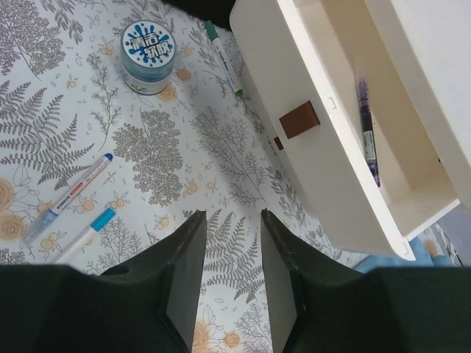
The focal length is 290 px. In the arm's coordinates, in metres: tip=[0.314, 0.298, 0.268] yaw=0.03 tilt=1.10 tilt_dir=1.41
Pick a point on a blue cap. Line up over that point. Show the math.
Blue cap: at (105, 217)
Going straight down, the gripper lands at: (170, 229)
Offset right in the picture ≈ -0.081 m
Offset up in the picture ≈ 0.014 m
Picture right, in the arm's axes = (cos(yaw), sin(yaw)) = (cos(0.03), sin(0.03)) = (1.000, 0.030)
Picture up, in the arm's axes = (-sin(yaw), cos(yaw)) = (-0.030, 1.000)
Move = offset right × picture right + offset up × picture up = -0.081 × (1.000, 0.030) + 0.014 × (-0.030, 1.000) = (-0.081, 0.012) m
Target = tip + move = (0.314, 0.298) + (-0.081, 0.012) = (0.233, 0.310) m
Distance to move = √((-0.081)² + 0.012²) = 0.082 m
Already lined up (within 0.02 m)? 0.082 ≥ 0.02, so no
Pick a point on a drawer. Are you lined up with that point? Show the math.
Drawer: at (305, 48)
Going straight down, the gripper lands at: (170, 229)
Offset right in the picture ≈ 0.062 m
Offset up in the picture ≈ 0.126 m
Picture right, in the arm's axes = (cos(yaw), sin(yaw)) = (cos(0.03), sin(0.03)) = (1.000, 0.030)
Picture up, in the arm's axes = (-sin(yaw), cos(yaw)) = (-0.030, 1.000)
Move = offset right × picture right + offset up × picture up = 0.062 × (1.000, 0.030) + 0.126 × (-0.030, 1.000) = (0.058, 0.128) m
Target = tip + move = (0.314, 0.298) + (0.058, 0.128) = (0.372, 0.426) m
Distance to move = √(0.058² + 0.128²) = 0.141 m
Lined up (within 0.02 m)? 0.141 ≥ 0.02, so no
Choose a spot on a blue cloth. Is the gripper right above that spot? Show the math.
Blue cloth: at (373, 261)
Going straight down, the gripper lands at: (170, 229)
Offset right in the picture ≈ 0.326 m
Offset up in the picture ≈ -0.049 m
Picture right, in the arm's axes = (cos(yaw), sin(yaw)) = (cos(0.03), sin(0.03)) = (1.000, 0.030)
Picture up, in the arm's axes = (-sin(yaw), cos(yaw)) = (-0.030, 1.000)
Move = offset right × picture right + offset up × picture up = 0.326 × (1.000, 0.030) + (-0.049) × (-0.030, 1.000) = (0.327, -0.039) m
Target = tip + move = (0.314, 0.298) + (0.327, -0.039) = (0.641, 0.259) m
Distance to move = √(0.327² + (-0.039)²) = 0.329 m
Lined up (within 0.02 m)? 0.329 ≥ 0.02, so no
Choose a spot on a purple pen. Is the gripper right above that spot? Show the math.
Purple pen: at (366, 123)
Going straight down, the gripper lands at: (170, 229)
Offset right in the picture ≈ 0.171 m
Offset up in the picture ≈ 0.105 m
Picture right, in the arm's axes = (cos(yaw), sin(yaw)) = (cos(0.03), sin(0.03)) = (1.000, 0.030)
Picture up, in the arm's axes = (-sin(yaw), cos(yaw)) = (-0.030, 1.000)
Move = offset right × picture right + offset up × picture up = 0.171 × (1.000, 0.030) + 0.105 × (-0.030, 1.000) = (0.168, 0.110) m
Target = tip + move = (0.314, 0.298) + (0.168, 0.110) = (0.482, 0.408) m
Distance to move = √(0.168² + 0.110²) = 0.201 m
Lined up (within 0.02 m)? 0.201 ≥ 0.02, so no
